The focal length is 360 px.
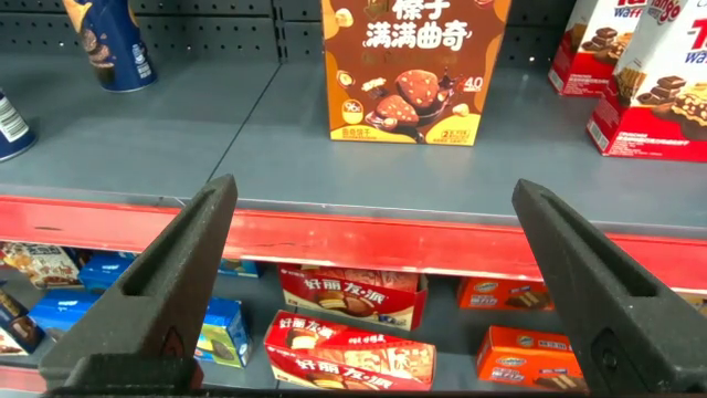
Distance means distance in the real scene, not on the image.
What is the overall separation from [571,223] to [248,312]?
635 mm

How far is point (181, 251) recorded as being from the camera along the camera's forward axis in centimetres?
8.9

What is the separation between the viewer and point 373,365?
491 mm

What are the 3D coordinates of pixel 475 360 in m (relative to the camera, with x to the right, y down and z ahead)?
(0.199, 0.262, 0.593)

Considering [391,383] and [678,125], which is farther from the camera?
[391,383]

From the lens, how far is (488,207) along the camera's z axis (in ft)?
0.91

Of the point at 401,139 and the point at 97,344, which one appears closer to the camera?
the point at 97,344

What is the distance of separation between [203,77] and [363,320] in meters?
0.46

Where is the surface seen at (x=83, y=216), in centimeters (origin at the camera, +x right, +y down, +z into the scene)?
(-21.8, 1.2, 28.9)

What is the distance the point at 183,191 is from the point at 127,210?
1.73 inches

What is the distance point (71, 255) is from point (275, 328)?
1.371 feet

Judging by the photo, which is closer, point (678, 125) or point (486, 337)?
point (678, 125)

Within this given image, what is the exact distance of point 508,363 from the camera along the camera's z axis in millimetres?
535

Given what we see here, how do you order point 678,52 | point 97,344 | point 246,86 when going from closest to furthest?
point 97,344
point 678,52
point 246,86

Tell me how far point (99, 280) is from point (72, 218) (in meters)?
0.34

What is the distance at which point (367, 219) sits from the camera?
0.897ft

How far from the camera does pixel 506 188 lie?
29.4cm

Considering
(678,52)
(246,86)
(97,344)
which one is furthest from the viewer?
(246,86)

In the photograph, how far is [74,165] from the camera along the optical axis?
320mm

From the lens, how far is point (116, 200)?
0.29m

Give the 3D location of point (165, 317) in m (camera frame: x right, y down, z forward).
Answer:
(-0.039, 0.024, 0.074)

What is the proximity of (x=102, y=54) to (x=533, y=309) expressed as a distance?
0.75 m

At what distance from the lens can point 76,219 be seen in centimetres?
29.1
